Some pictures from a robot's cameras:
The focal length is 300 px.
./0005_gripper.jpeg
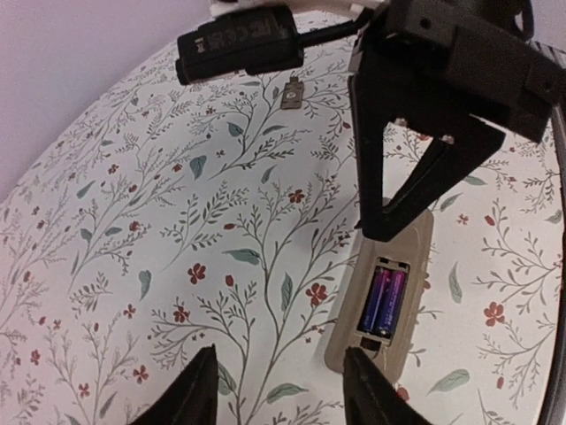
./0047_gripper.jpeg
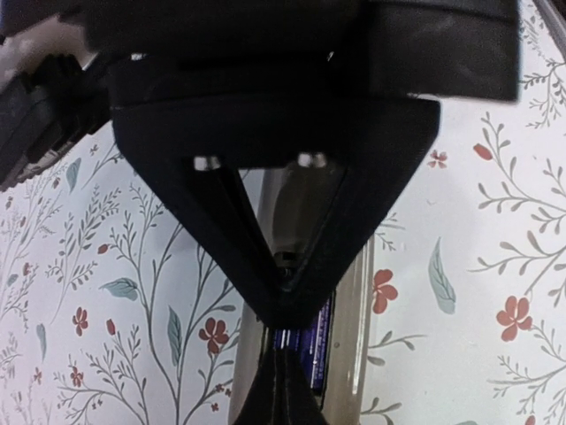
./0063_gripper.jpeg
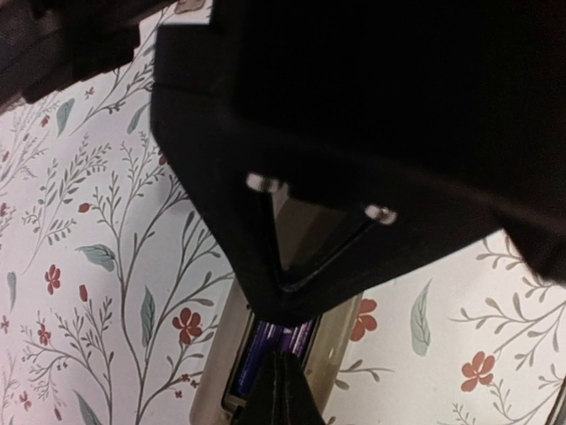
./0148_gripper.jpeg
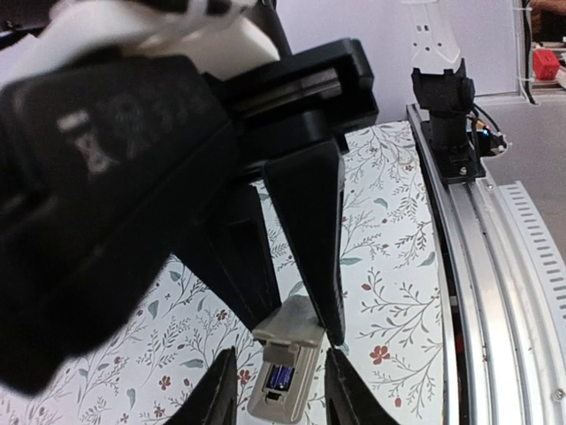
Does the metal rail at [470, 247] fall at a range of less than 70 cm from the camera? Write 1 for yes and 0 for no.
1
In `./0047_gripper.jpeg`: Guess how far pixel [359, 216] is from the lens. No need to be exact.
The photo places pixel [359, 216] at a depth of 7 cm.
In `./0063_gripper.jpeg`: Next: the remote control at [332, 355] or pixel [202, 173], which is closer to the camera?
In the depth comparison of the remote control at [332, 355] and pixel [202, 173], the closer one is pixel [202, 173].
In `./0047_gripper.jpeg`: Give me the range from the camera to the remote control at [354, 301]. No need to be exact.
The distance between the lens and the remote control at [354, 301] is 10 cm.
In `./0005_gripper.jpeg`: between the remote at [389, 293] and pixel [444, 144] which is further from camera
From the camera's viewpoint, the farther of the remote at [389, 293] and pixel [444, 144] is the remote at [389, 293].
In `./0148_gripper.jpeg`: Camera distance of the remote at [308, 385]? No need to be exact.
As far as I can tell, the remote at [308, 385] is 23 cm from the camera.
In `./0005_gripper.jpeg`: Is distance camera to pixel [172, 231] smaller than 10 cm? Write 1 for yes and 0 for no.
0
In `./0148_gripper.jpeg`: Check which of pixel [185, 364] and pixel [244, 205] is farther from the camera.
Of pixel [185, 364] and pixel [244, 205], the camera is farther from pixel [185, 364].
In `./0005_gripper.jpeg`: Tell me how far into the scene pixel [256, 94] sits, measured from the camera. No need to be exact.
The distance from the camera to pixel [256, 94] is 36 cm.
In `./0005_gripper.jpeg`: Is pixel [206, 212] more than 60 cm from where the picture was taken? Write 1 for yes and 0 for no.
0
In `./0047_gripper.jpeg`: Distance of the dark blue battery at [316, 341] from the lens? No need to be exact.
From the lens, the dark blue battery at [316, 341] is about 9 cm away.
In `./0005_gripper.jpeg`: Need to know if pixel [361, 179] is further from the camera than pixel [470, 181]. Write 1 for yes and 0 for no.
0
